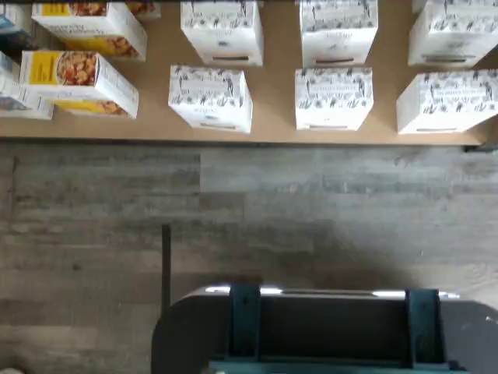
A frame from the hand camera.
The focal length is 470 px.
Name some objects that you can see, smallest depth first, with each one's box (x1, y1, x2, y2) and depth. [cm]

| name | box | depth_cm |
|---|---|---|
| white yellow food box | [396, 70, 498, 134] | 72.2 |
| white patterned box | [295, 68, 374, 131] | 74.6 |
| white yellow food box | [409, 0, 498, 68] | 74.8 |
| white yellow food box | [168, 65, 253, 133] | 76.3 |
| white yellow food box | [300, 0, 378, 68] | 77.2 |
| white yellow food box | [19, 51, 139, 118] | 77.3 |
| white yellow food box | [181, 1, 264, 65] | 80.2 |
| white yellow food box | [32, 2, 147, 60] | 82.5 |
| white yellow food box | [0, 4, 60, 62] | 84.7 |
| white yellow food box | [0, 52, 54, 119] | 85.5 |

